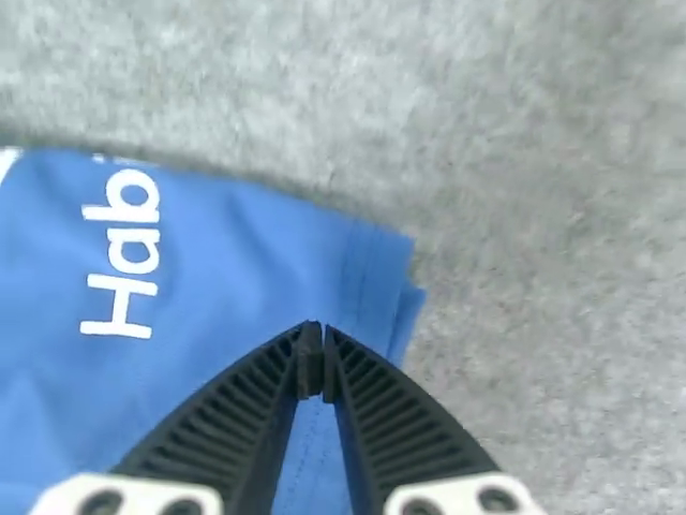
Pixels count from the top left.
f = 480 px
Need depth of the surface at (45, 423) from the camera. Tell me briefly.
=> The camera sees the surface at (45, 423) at a depth of 0.140 m.
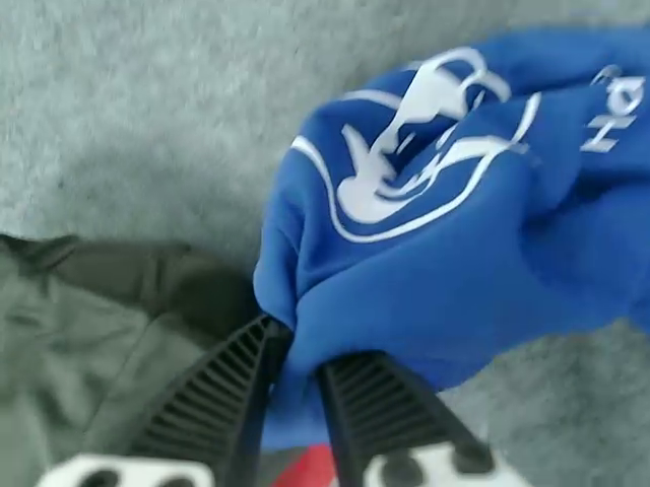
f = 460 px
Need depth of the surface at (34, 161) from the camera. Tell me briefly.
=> The camera sees the surface at (34, 161) at a depth of 0.275 m.
